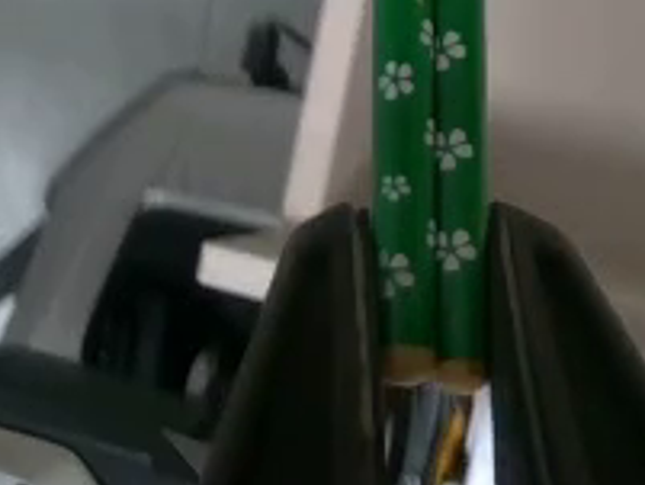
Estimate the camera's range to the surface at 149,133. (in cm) 78.3
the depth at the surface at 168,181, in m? 0.782
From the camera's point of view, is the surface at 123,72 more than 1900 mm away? No.
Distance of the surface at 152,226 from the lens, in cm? 78.2
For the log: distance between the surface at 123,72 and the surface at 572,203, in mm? 590
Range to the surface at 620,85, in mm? 558
